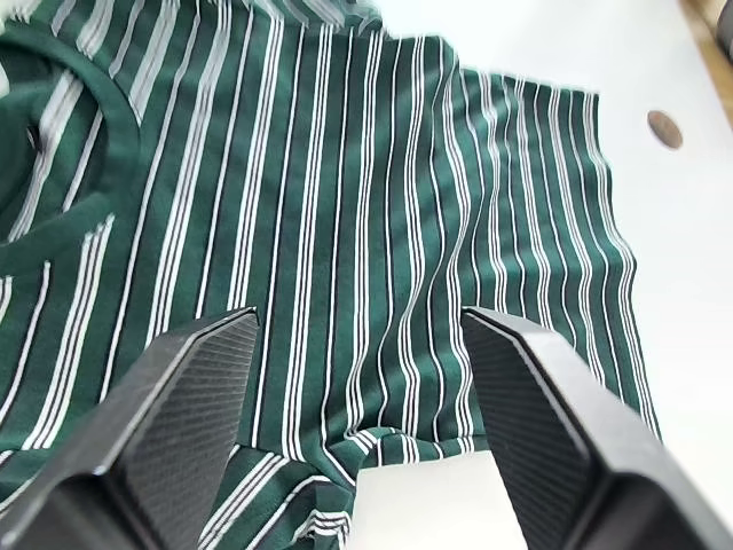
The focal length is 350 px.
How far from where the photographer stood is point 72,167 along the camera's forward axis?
181mm

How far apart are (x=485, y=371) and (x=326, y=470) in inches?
4.45

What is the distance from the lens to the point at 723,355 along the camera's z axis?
0.905 ft

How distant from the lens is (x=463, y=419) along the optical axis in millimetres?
206

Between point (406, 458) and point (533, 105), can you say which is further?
point (533, 105)

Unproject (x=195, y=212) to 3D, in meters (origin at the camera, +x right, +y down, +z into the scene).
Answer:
(-0.095, -0.046, 0.193)

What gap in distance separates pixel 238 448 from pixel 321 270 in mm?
102

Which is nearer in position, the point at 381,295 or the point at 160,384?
the point at 160,384

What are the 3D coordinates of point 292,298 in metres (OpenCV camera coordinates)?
(-0.042, 0.001, 0.197)

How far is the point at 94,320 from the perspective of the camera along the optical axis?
165mm

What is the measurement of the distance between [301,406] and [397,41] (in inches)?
10.38

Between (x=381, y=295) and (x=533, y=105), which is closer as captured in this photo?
(x=381, y=295)

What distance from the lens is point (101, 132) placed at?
190 mm

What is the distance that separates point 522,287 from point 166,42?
0.28m

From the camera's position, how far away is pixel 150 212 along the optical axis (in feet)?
0.61

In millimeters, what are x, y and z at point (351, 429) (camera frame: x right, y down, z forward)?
(-8, 70, 183)

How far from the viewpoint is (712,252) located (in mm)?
310

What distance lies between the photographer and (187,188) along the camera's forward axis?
7.70 inches

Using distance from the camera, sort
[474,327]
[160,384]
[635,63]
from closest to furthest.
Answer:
[160,384] → [474,327] → [635,63]

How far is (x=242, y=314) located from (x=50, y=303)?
0.430 ft

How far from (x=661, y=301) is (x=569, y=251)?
0.290ft

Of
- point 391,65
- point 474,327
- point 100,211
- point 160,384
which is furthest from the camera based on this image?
point 391,65

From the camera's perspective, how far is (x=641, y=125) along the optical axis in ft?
1.11
